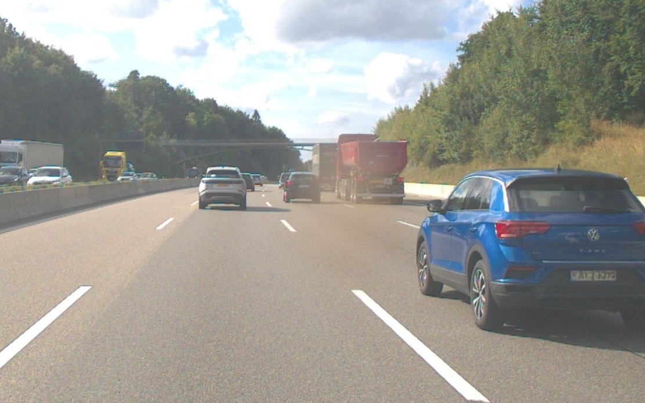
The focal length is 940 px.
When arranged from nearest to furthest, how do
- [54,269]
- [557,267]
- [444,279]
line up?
[557,267] < [444,279] < [54,269]

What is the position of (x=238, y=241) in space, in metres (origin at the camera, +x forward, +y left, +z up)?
(20.55, 1.84, -0.84)

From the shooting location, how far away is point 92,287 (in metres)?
12.0

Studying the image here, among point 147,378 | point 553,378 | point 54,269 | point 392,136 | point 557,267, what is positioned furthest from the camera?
point 392,136

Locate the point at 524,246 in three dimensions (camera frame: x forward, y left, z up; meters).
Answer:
(8.28, -1.73, -0.37)

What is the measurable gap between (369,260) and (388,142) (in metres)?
30.0

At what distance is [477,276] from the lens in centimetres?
963

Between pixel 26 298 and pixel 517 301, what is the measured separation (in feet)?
19.1

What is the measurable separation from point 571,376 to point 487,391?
0.94 meters

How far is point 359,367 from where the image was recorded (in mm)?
7480

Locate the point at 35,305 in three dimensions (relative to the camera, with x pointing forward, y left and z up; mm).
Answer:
(10374, 3216, -1118)

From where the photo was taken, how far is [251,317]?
978cm

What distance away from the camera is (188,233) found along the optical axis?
22559mm

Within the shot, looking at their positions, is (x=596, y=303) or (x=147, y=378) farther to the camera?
(x=596, y=303)

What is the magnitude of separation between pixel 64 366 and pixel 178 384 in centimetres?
113

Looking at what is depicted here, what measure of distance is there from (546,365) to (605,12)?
60319mm

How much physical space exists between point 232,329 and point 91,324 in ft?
4.57

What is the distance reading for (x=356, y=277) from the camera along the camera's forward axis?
13.9 m

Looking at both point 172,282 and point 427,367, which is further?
point 172,282

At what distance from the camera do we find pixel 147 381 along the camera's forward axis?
6766mm

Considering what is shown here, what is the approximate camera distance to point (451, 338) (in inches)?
347

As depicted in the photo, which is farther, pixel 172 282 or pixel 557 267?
pixel 172 282

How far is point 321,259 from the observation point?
54.1ft
